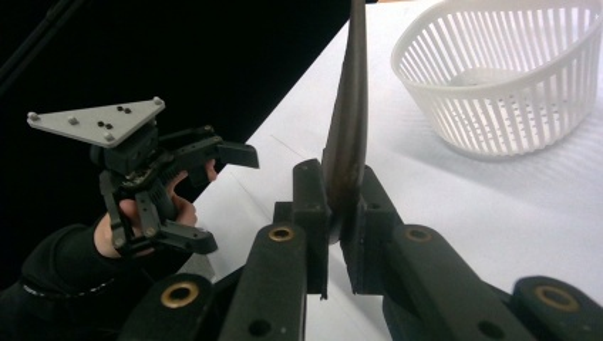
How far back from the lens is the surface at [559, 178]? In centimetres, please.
About 22.8 cm from the camera.

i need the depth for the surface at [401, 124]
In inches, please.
Looks like 14.0 in.

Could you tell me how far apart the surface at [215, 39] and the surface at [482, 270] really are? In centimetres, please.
approx 104.2 cm

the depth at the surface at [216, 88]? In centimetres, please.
Depth: 109.3 cm.

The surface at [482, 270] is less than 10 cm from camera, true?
no

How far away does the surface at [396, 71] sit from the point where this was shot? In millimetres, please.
It's roughly 265 mm from the lens.

